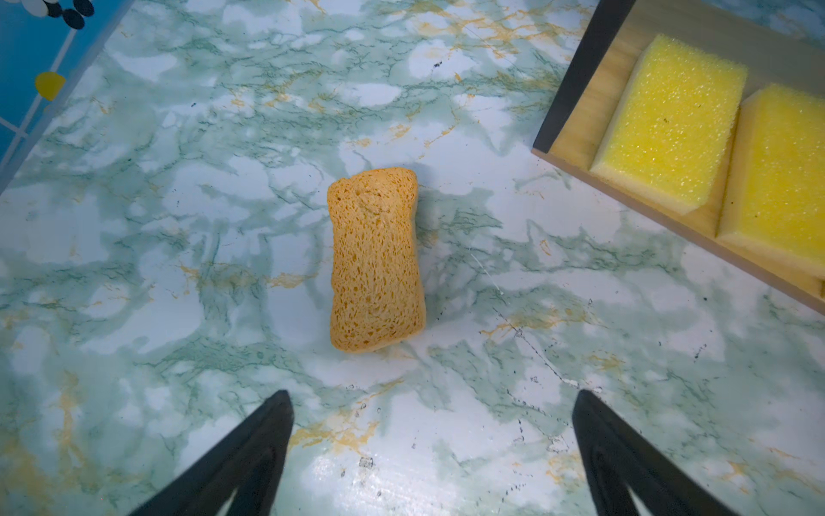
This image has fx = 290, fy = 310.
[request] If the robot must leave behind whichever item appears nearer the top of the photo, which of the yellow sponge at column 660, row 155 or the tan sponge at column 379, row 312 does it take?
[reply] The tan sponge
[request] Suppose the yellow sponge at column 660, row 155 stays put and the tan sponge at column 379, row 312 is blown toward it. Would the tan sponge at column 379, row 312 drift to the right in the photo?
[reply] Yes
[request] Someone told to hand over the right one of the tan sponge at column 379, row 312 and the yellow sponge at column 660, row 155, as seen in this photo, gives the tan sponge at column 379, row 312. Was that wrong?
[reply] Yes
